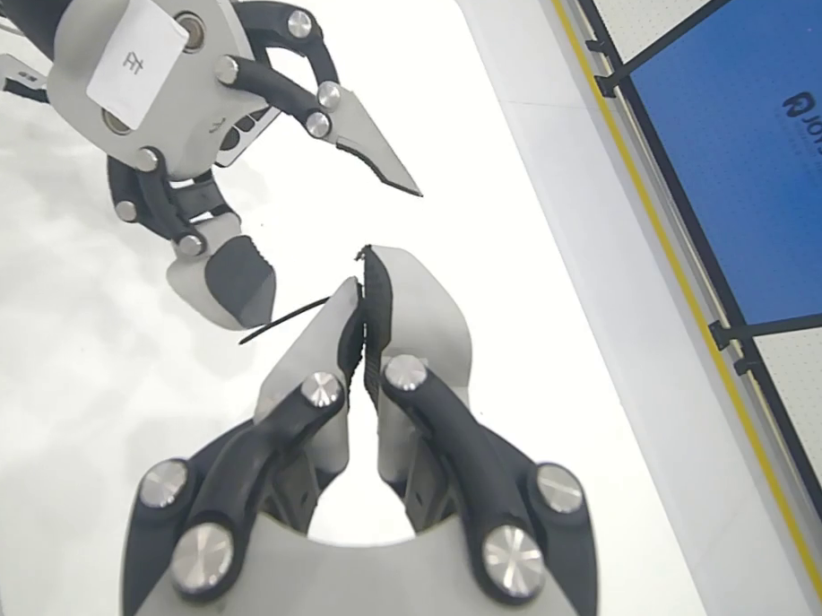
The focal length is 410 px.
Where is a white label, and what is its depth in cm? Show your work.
Location: (139, 56)
Opposite edges: (108, 110), (163, 10)
Size in pixels = √((163 − 108)² + (110 − 10)²) = 114 px
Real size ≈ 3.8 cm
Depth = focal length × real size / size in pixels = 410 × 3.8 / 114 = 13.7 cm
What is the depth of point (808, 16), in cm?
155.6
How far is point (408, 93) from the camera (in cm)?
47.6
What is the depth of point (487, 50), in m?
1.739
